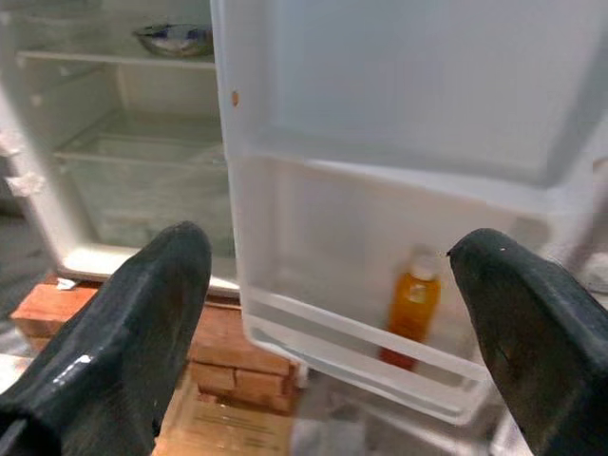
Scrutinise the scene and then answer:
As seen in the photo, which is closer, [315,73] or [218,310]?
[315,73]

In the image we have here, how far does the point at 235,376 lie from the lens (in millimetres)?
771

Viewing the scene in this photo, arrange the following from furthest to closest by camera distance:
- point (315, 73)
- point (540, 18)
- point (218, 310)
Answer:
point (218, 310), point (315, 73), point (540, 18)

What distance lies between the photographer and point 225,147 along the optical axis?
416 millimetres

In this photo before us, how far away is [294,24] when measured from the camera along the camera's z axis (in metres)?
0.37

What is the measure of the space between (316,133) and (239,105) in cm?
8.7

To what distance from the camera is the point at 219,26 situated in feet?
1.15

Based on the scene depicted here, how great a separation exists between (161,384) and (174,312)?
0.044 feet

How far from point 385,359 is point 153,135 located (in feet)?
2.21

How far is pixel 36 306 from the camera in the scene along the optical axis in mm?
792

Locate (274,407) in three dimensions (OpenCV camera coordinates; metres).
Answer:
(-0.060, 0.389, 0.811)

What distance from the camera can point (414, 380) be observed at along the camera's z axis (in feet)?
1.64

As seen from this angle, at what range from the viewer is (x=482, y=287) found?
0.285ft

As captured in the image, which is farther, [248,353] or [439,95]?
[248,353]

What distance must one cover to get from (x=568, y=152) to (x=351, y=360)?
1.175 ft

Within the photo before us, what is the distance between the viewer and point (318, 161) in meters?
0.38

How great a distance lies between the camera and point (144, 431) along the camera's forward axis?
0.07 m

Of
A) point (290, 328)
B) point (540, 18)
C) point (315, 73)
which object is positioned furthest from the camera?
point (290, 328)

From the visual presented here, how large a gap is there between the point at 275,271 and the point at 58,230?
19.83 inches

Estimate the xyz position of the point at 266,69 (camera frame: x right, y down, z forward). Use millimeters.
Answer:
(-38, -164, 411)

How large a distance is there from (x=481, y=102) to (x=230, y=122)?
9.50 inches

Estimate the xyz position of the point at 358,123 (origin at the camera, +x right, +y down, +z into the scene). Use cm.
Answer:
(5.8, -10.2, 39.7)
